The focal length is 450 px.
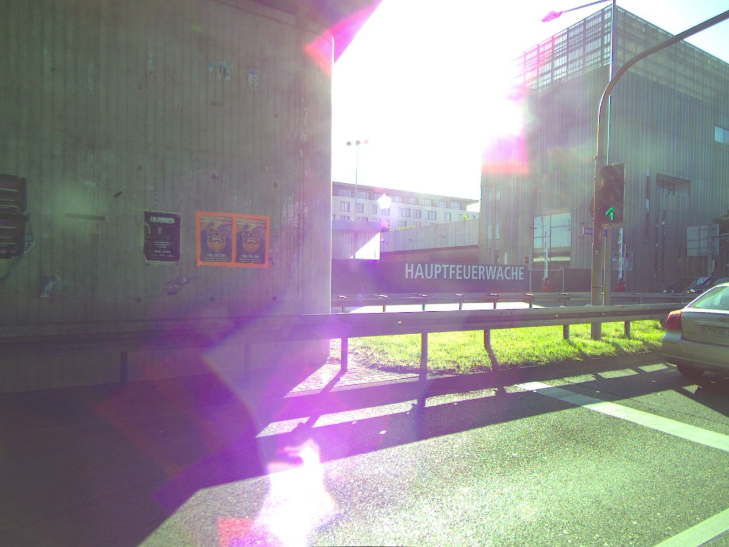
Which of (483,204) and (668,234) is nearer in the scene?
(668,234)

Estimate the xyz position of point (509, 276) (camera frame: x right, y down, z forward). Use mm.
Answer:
(12053, 292, 37261)

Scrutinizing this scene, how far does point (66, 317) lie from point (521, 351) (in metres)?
6.07

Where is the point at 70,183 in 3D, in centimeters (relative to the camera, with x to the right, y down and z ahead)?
(-322, -94, 494)

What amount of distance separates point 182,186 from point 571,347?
6382 mm

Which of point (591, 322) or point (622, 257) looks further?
point (622, 257)

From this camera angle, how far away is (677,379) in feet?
20.4

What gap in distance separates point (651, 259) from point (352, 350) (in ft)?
170

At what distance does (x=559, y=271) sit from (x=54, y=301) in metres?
42.3

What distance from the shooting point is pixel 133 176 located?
524cm

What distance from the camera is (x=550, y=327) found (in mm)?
9312

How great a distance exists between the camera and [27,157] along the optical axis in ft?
15.5

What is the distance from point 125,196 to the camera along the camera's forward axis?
5.19 metres

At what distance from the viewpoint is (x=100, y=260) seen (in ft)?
16.8

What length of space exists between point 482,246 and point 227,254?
2174 inches

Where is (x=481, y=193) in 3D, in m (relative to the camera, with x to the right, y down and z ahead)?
(15.25, -10.05, 58.50)

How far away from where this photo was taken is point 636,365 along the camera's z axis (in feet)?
23.3

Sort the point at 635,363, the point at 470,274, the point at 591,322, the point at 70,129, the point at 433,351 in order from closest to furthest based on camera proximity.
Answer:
1. the point at 70,129
2. the point at 433,351
3. the point at 635,363
4. the point at 591,322
5. the point at 470,274

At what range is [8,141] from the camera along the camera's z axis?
4674 millimetres

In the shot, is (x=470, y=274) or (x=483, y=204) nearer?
(x=470, y=274)

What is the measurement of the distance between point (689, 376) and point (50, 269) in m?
8.30

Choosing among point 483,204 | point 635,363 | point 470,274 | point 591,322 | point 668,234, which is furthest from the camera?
point 483,204

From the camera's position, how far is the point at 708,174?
53995mm
